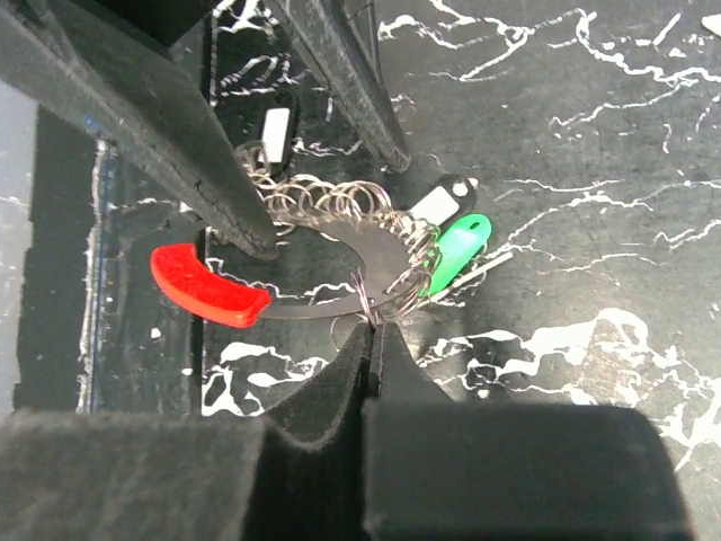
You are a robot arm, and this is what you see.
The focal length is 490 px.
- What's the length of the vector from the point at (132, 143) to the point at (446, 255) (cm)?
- about 14.3 cm
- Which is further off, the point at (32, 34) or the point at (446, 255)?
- the point at (446, 255)
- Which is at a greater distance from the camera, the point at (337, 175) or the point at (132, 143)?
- the point at (337, 175)
